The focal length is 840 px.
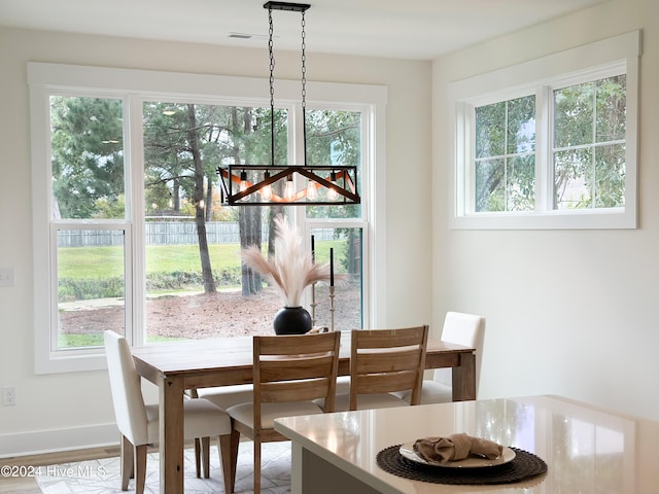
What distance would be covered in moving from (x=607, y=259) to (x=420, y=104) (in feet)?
6.98

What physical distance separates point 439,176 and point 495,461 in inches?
174

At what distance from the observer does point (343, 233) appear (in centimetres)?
604

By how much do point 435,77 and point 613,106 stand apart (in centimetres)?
176

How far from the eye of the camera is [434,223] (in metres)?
6.18

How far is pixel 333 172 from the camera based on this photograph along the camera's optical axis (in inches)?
169

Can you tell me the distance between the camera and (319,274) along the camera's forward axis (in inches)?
182

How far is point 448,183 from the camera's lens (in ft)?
19.6

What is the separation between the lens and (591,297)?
4668 mm

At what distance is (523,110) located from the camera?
17.4ft

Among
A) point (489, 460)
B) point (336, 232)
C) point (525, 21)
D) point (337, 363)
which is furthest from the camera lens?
point (336, 232)

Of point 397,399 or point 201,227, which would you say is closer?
point 397,399

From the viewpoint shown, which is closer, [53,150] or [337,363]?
[337,363]

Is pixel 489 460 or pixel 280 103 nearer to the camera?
pixel 489 460

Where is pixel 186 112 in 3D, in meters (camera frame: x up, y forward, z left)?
(0.89, 5.57, 0.95)

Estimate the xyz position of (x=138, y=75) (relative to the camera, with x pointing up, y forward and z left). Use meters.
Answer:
(1.09, 5.31, 1.21)

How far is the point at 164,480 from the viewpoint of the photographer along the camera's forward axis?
3.85m

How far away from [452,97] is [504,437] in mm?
4115

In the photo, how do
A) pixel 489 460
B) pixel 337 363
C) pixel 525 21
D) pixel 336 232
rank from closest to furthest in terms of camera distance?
pixel 489 460 < pixel 337 363 < pixel 525 21 < pixel 336 232

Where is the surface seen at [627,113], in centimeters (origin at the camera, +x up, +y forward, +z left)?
(70, 439, -156)

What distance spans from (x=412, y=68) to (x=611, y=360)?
2.64m

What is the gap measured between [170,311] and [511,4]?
2.88 m

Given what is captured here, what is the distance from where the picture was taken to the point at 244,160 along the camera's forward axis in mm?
5746
